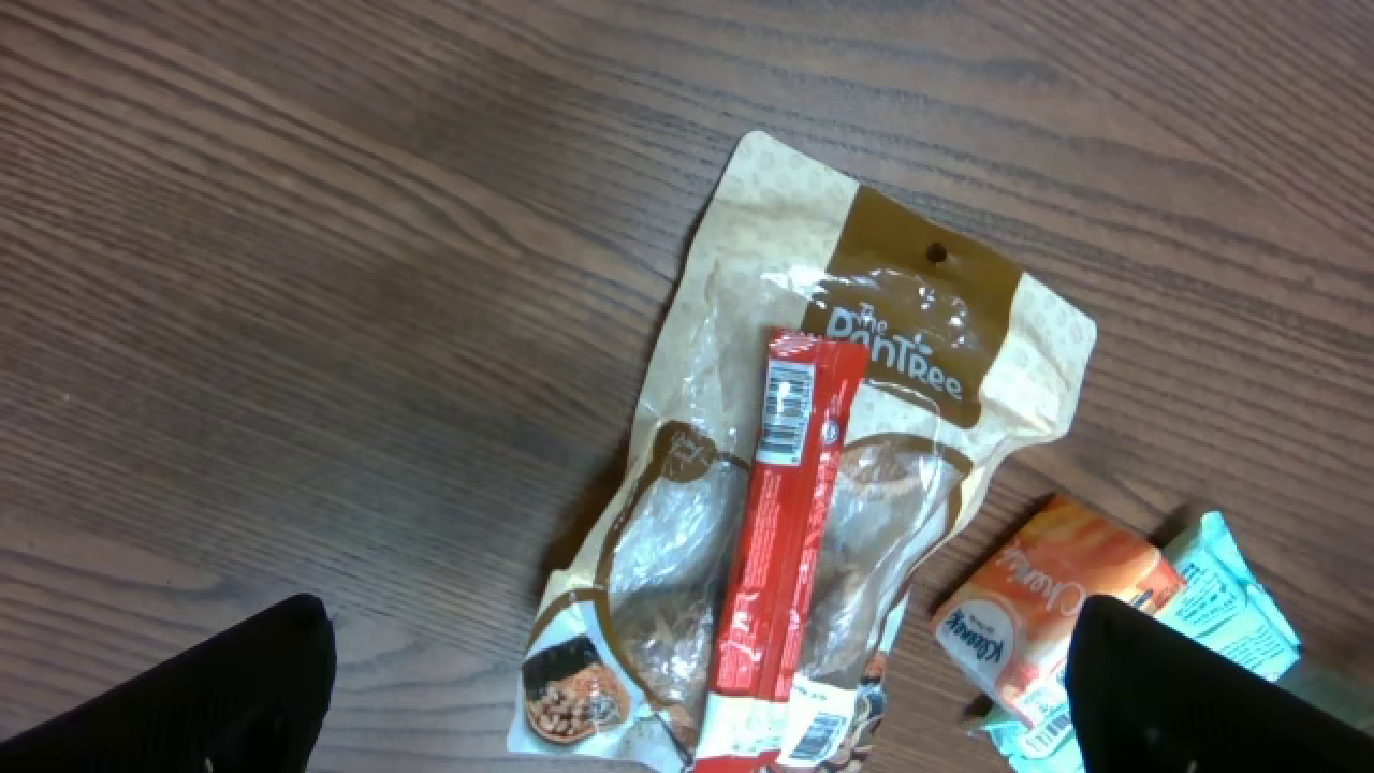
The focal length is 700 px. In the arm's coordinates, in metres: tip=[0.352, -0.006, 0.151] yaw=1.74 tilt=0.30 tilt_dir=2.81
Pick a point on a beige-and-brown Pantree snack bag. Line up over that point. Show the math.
Beige-and-brown Pantree snack bag: pixel (819, 260)
Going straight down, the gripper lands at: (622, 396)
Gap right in the image: about 0.064 m
Gap up in the image: about 0.048 m
Image right, in the arm's axes = (cos(yaw), sin(yaw)) = (cos(1.74), sin(1.74)) = (-0.168, 0.986)
Image up, in the arm's axes = (-sin(yaw), cos(yaw)) = (-0.986, -0.168)
Move = gap right * image right + gap up * image up = 0.064 * (-0.168, 0.986) + 0.048 * (-0.986, -0.168) = (-0.058, 0.055) m
Goal = tip + move = (0.352, -0.006) + (-0.058, 0.055) = (0.294, 0.049) m
Length of the move = sqrt((-0.058)^2 + 0.055^2) = 0.080 m
Lined up already (within 0.02 m)? 0.080 >= 0.02, so no
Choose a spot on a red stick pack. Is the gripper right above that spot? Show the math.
Red stick pack: pixel (812, 363)
Going straight down, the gripper lands at: (622, 396)
Gap right in the image: about 0.059 m
Gap up in the image: about 0.016 m
Image right, in the arm's axes = (cos(yaw), sin(yaw)) = (cos(1.74), sin(1.74)) = (-0.168, 0.986)
Image up, in the arm's axes = (-sin(yaw), cos(yaw)) = (-0.986, -0.168)
Move = gap right * image right + gap up * image up = 0.059 * (-0.168, 0.986) + 0.016 * (-0.986, -0.168) = (-0.026, 0.055) m
Goal = tip + move = (0.352, -0.006) + (-0.026, 0.055) = (0.326, 0.049) m
Length of the move = sqrt((-0.026)^2 + 0.055^2) = 0.061 m
Lined up (within 0.02 m)? 0.061 >= 0.02, so no
